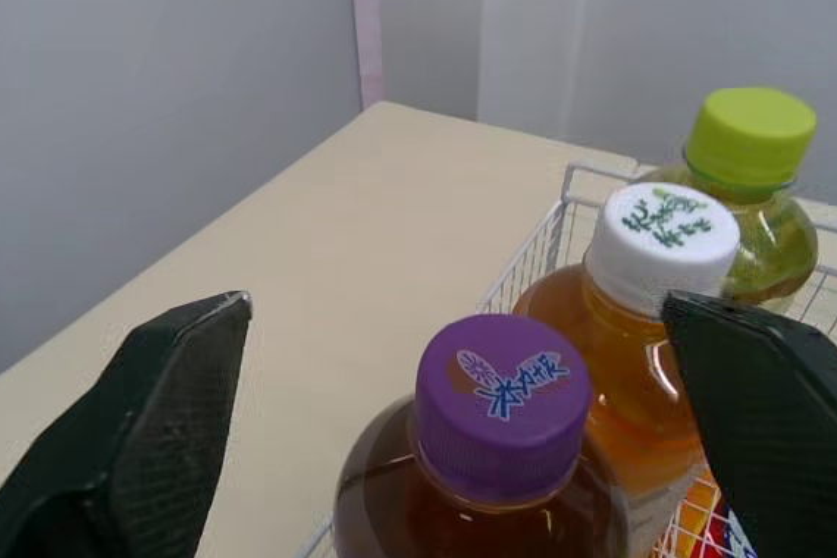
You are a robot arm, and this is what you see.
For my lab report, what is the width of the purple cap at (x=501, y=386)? 2.8 centimeters wide.
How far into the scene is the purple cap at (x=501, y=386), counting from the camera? Maybe 9.3 centimeters.
